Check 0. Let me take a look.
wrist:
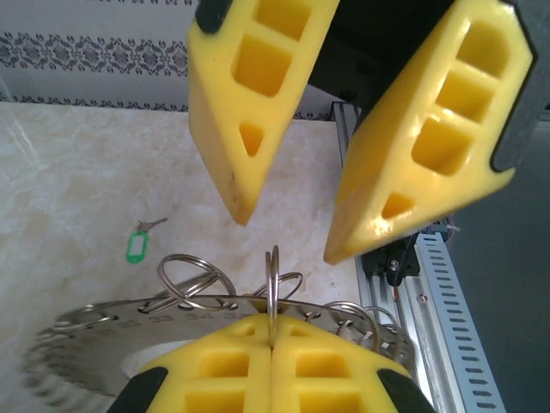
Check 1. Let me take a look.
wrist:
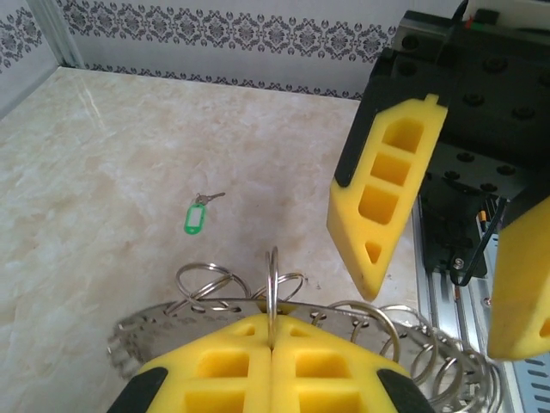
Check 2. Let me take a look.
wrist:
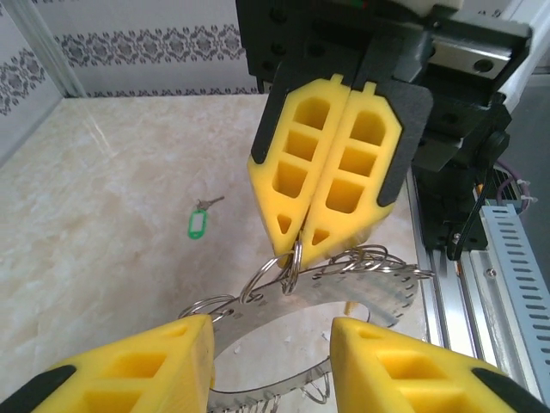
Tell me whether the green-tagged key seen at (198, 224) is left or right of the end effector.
Left
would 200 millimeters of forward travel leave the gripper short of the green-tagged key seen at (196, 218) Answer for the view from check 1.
Yes
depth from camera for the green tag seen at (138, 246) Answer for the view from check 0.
447 millimeters
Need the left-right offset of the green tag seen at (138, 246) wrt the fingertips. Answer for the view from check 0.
177 millimeters to the left
